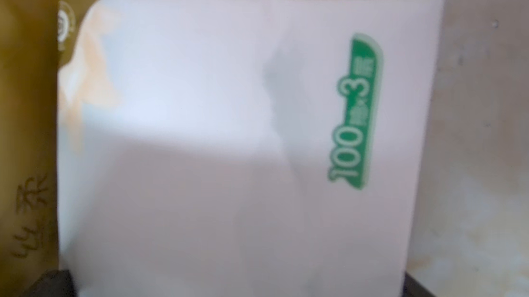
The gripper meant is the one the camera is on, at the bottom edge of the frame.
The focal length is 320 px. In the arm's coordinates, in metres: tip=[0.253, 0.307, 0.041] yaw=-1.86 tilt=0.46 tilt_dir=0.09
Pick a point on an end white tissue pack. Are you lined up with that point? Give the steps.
End white tissue pack: pixel (243, 111)
Where the gripper would land: (234, 245)
Gap right in the picture ≈ 0.008 m
Gap up in the picture ≈ 0.051 m
Picture right, in the arm's axes = (cos(yaw), sin(yaw)) = (cos(-1.86), sin(-1.86)) = (-0.285, -0.958)
Picture up, in the arm's axes = (-sin(yaw), cos(yaw)) = (0.958, -0.285)
Move = gap right × picture right + gap up × picture up = 0.008 × (-0.285, -0.958) + 0.051 × (0.958, -0.285) = (0.047, -0.022) m
New position = tip + move = (0.253, 0.307) + (0.047, -0.022) = (0.300, 0.285) m
Length of the move = √(0.047² + (-0.022)²) = 0.052 m
Lined up (within 0.02 m)? 0.052 ≥ 0.02, so no
